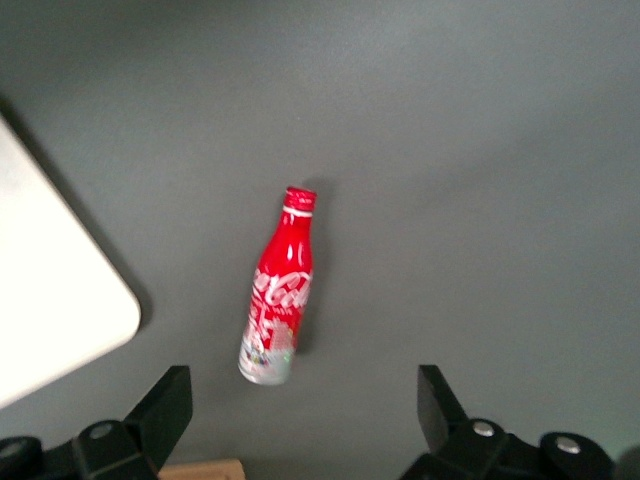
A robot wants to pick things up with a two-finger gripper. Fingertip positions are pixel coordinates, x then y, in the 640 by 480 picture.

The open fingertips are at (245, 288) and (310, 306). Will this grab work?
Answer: Yes

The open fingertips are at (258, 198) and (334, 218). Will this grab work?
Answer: No

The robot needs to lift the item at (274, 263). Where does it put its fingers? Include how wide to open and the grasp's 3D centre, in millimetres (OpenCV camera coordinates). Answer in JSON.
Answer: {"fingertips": [[243, 275], [319, 289]], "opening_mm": 72, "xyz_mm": [-40, 40, 362]}

